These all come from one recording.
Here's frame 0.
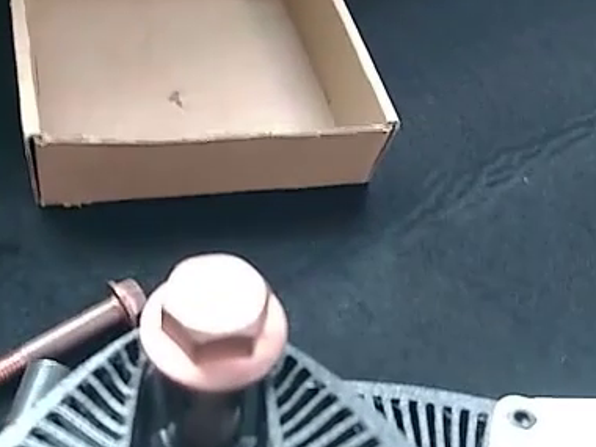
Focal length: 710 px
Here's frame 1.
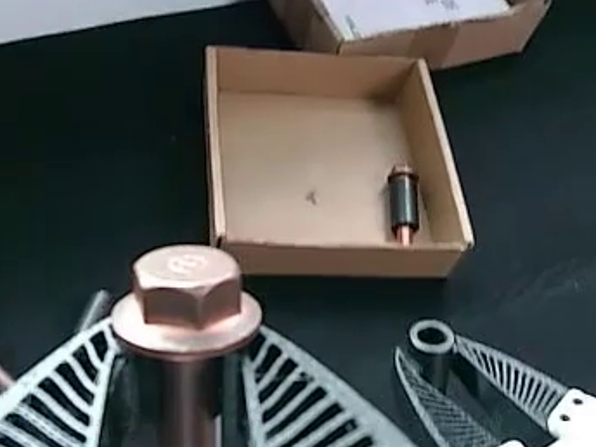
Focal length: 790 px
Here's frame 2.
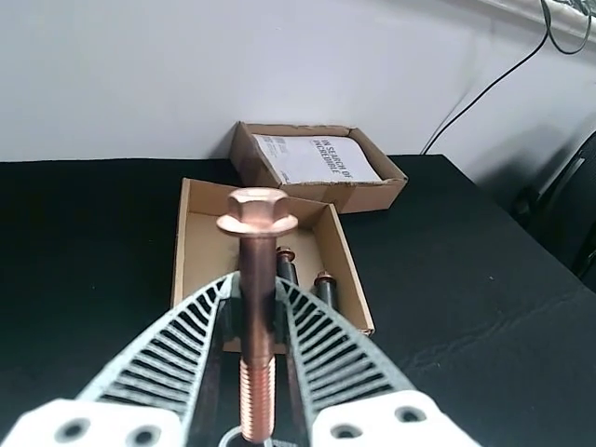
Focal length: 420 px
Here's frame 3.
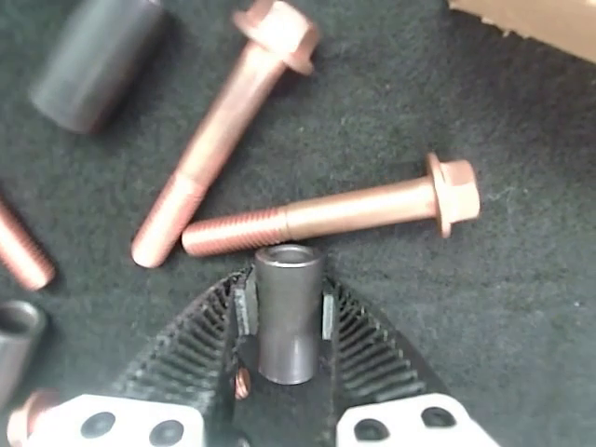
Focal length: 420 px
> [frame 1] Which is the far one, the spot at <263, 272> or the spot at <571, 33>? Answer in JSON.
{"result": "spot at <571, 33>"}
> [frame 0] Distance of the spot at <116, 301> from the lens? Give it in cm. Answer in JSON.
{"result_cm": 25.7}
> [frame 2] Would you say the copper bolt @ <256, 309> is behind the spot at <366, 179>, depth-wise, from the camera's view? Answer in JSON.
{"result": false}
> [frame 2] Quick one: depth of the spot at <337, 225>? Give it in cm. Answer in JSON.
{"result_cm": 40.9}
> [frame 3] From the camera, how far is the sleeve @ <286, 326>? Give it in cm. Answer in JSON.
{"result_cm": 11.2}
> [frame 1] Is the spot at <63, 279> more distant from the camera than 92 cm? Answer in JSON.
{"result": false}
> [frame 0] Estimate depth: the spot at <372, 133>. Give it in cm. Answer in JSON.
{"result_cm": 30.3}
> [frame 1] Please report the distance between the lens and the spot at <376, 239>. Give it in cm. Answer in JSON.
{"result_cm": 57.5}
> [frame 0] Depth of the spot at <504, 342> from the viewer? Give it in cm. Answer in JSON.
{"result_cm": 29.8}
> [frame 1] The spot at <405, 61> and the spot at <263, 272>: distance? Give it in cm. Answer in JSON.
{"result_cm": 23.9}
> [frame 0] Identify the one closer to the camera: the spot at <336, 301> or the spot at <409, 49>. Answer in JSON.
{"result": "spot at <336, 301>"}
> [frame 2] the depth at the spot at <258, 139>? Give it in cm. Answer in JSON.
{"result_cm": 48.9}
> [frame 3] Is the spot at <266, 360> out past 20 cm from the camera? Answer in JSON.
{"result": false}
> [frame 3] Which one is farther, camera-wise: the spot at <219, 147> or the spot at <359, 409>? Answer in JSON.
{"result": "spot at <219, 147>"}
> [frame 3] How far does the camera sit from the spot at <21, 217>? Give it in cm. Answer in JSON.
{"result_cm": 12.6}
